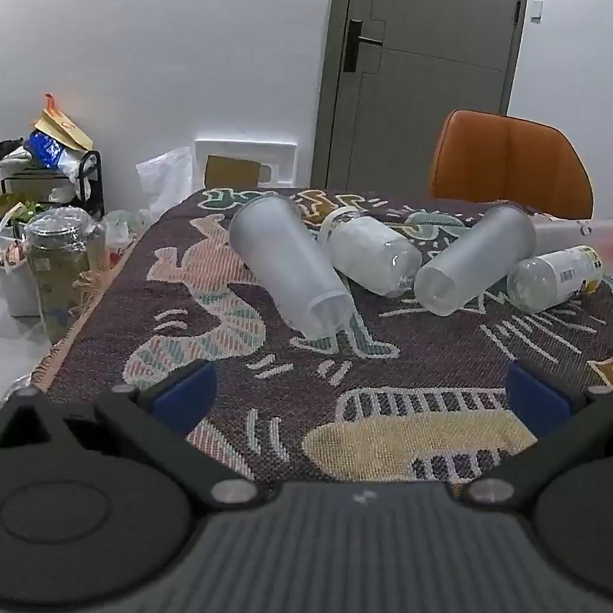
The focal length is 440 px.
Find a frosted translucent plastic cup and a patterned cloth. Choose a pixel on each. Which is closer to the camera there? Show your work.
Frosted translucent plastic cup: pixel (271, 238), depth ≈ 41.6 cm
Patterned cloth: pixel (402, 395), depth ≈ 33.4 cm
Comparison: 33.4 < 41.6
Answer: patterned cloth
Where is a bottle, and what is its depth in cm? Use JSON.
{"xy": [540, 283], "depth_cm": 44.9}
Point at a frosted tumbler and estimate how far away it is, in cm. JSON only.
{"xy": [599, 233], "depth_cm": 53.8}
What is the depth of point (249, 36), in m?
1.600
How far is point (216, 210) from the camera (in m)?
0.607
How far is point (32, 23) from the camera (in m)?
1.333
